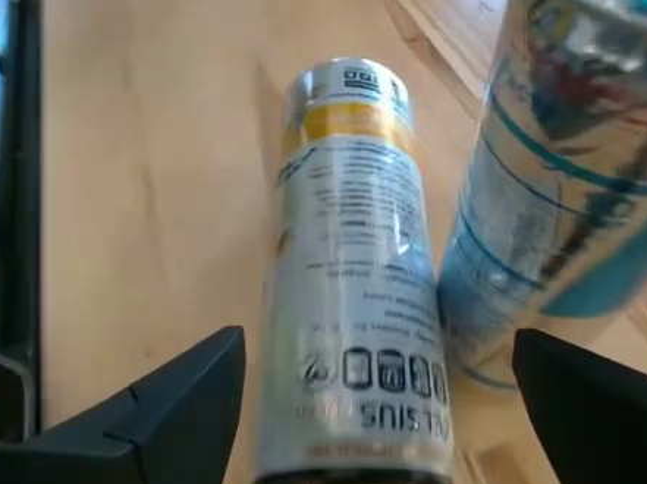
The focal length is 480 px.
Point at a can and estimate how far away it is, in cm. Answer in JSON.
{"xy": [355, 445], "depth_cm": 10.8}
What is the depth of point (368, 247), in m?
0.14
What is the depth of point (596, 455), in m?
0.08
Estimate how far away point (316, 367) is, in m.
0.12
